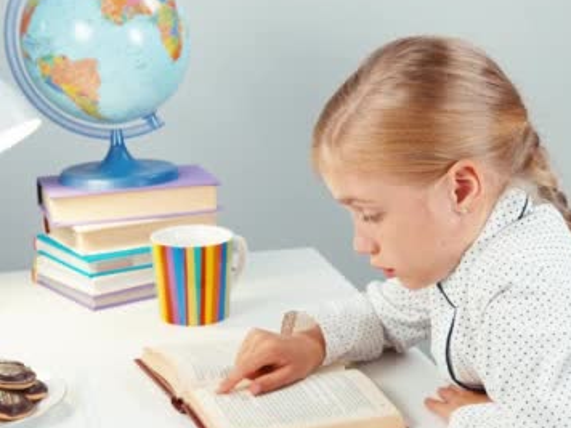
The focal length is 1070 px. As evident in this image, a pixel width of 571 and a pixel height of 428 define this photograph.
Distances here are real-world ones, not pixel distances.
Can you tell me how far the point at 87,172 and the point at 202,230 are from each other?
170 mm

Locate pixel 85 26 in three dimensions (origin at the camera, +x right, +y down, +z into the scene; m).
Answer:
(-0.24, -0.23, 1.33)

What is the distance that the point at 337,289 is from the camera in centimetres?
141

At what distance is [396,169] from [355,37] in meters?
0.95

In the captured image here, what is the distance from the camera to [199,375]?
1.06 metres

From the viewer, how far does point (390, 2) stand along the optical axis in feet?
6.01

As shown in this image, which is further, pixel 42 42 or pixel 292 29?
pixel 292 29

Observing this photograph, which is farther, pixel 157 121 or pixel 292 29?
pixel 292 29

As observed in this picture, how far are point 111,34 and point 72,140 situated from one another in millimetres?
438

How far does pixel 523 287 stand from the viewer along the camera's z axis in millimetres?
898

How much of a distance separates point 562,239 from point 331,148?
0.23 m

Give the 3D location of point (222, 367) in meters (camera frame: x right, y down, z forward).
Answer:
(-0.06, 0.16, 1.09)

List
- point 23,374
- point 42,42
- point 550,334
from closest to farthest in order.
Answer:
1. point 550,334
2. point 23,374
3. point 42,42

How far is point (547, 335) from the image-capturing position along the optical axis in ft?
2.83

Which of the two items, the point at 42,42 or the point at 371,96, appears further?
the point at 42,42

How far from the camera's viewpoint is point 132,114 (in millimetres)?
1402

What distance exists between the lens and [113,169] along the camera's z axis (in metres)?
1.38

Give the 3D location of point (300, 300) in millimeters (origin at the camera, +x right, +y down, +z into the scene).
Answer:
(20, 110, 1372)

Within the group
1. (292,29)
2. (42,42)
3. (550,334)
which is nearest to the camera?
(550,334)

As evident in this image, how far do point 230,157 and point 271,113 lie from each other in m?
0.10

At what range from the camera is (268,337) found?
1.09 m

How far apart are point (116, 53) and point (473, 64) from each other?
56 centimetres

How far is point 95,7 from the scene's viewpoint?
1.34 m
